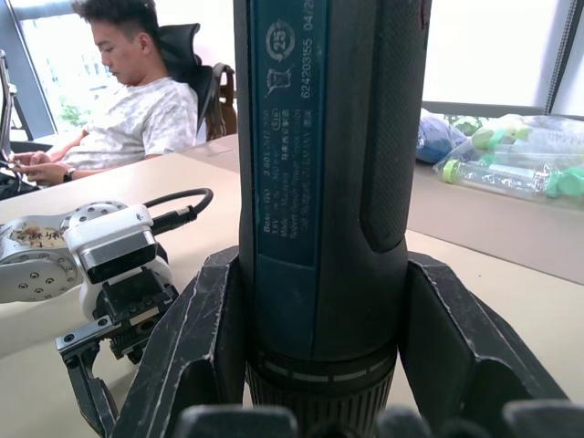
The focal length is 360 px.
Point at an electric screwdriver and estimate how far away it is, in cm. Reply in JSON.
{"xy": [331, 70], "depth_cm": 5.8}
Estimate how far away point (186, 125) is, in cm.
117.9
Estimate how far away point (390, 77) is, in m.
0.059
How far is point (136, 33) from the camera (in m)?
1.165
